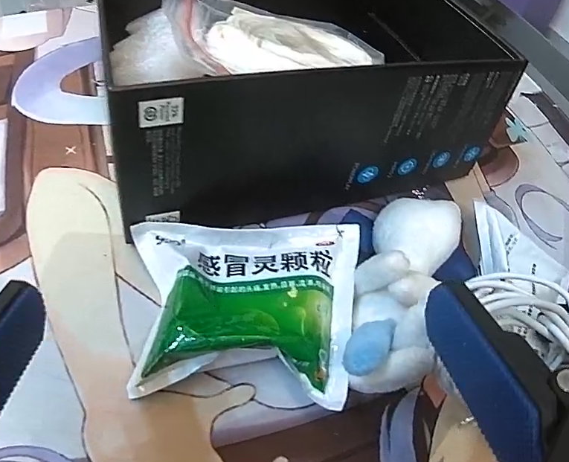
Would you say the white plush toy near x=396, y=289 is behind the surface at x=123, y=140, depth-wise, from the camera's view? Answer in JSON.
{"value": true}
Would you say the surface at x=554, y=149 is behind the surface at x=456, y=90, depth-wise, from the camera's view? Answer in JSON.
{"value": true}
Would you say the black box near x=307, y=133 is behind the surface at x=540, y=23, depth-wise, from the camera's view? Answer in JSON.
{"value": false}
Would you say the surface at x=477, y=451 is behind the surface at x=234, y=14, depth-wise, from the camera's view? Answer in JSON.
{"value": false}
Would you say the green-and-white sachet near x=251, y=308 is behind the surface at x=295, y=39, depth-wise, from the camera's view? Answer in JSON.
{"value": false}
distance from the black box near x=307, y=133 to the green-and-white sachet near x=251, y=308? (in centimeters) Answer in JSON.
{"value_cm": 6.2}
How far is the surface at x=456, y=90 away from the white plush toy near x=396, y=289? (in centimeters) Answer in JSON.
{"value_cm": 8.2}
